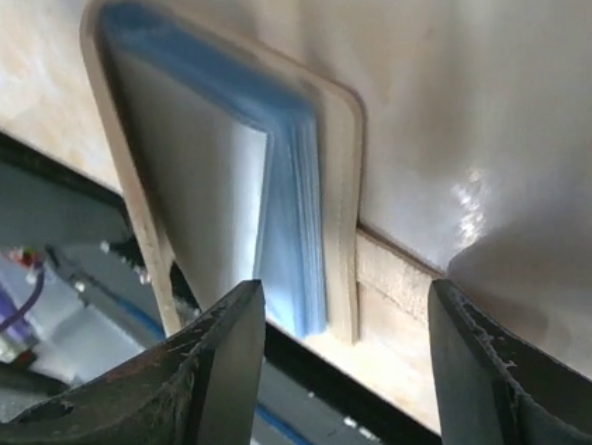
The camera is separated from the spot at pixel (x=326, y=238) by 16.0 centimetres.
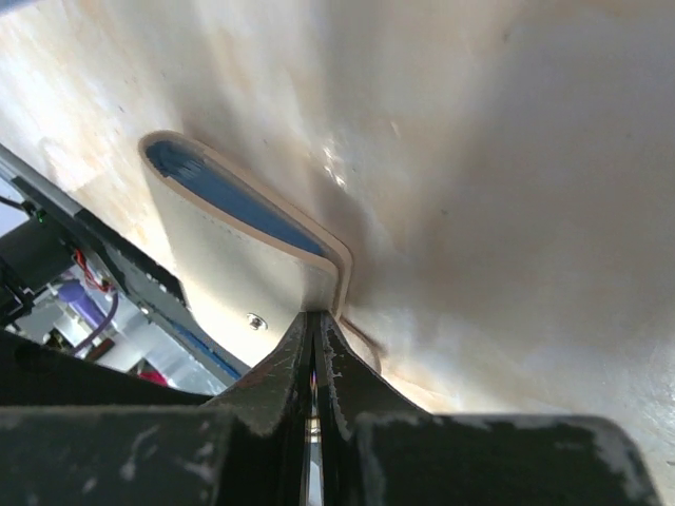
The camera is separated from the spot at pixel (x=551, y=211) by 7.5 centimetres.
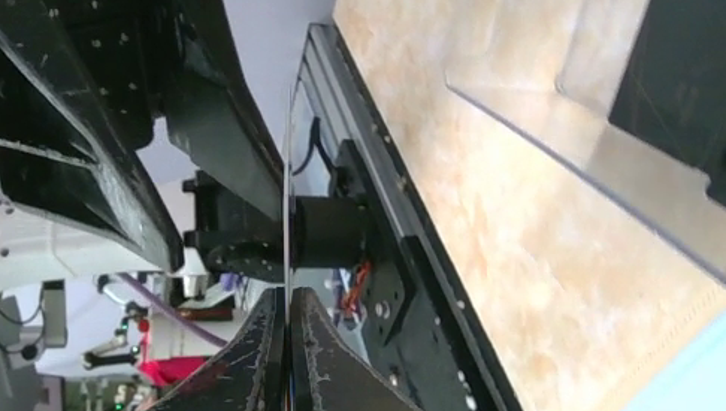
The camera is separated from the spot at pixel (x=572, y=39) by 32.5 centimetres.
